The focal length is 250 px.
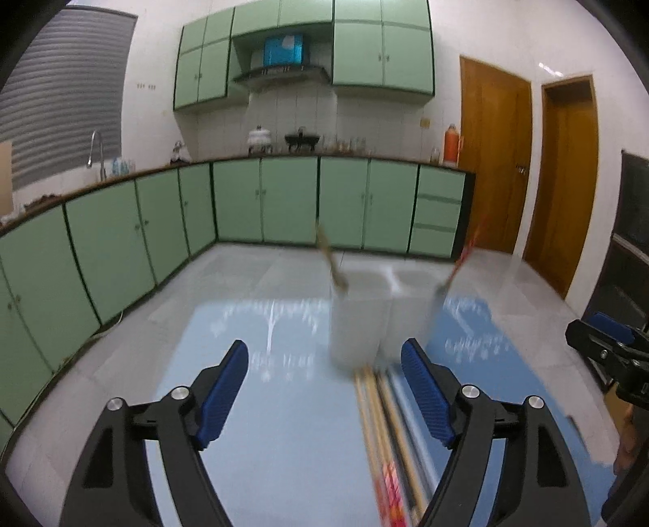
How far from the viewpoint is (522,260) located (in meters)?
2.112

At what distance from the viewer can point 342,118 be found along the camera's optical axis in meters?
1.953

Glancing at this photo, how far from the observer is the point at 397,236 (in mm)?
1859

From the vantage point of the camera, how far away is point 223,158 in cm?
179.5

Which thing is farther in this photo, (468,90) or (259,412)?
(468,90)

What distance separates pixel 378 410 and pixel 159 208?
64.66 inches

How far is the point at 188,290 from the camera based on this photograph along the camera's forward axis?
141.9cm

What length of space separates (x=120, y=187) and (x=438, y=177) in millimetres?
2050

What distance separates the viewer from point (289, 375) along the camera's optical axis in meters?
0.310

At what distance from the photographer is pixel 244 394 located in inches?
10.83

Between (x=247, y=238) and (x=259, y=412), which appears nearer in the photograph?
(x=259, y=412)

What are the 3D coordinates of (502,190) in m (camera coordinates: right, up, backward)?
(1.826, 0.876, -1.962)

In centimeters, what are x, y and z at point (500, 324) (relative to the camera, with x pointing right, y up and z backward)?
(104.1, -28.7, -118.5)

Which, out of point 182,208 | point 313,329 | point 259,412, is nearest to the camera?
point 259,412

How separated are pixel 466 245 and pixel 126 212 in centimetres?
286.1

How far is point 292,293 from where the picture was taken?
144.9cm

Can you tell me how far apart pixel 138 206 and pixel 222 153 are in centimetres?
145.3

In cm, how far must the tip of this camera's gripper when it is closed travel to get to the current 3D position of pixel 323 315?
30.0

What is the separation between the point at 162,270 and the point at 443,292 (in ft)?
5.439

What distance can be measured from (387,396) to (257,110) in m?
2.591

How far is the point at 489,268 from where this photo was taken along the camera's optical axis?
1.847 metres

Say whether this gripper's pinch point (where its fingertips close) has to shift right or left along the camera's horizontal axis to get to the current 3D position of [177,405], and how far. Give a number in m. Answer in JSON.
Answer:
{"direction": "left", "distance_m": 0.047}

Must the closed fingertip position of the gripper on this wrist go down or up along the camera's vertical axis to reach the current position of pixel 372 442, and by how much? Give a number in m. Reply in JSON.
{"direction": "down", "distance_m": 0.147}

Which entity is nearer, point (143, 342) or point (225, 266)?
point (143, 342)

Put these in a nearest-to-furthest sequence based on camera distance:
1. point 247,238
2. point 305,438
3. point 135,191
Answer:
point 305,438 → point 135,191 → point 247,238

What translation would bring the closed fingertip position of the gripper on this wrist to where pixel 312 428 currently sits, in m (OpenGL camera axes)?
(-0.013, -0.136, -0.110)

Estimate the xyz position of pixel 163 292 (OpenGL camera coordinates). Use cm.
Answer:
(-105.2, -11.0, -137.8)
